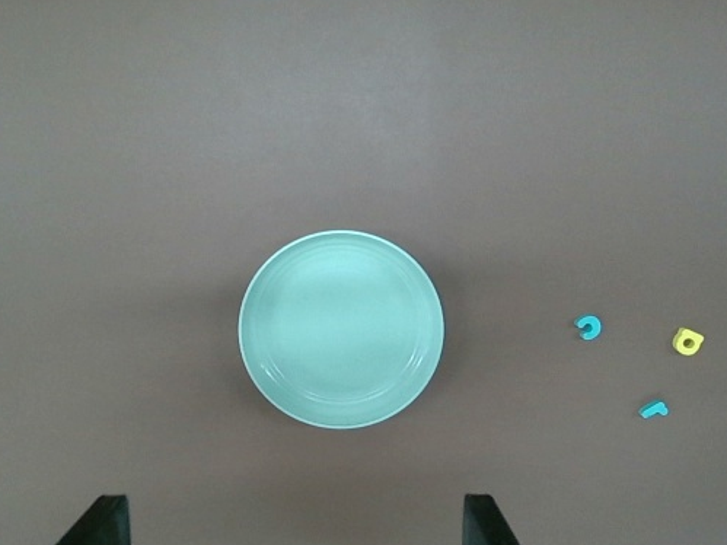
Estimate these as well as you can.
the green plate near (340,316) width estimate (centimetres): 19.7
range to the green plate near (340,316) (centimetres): 56.0
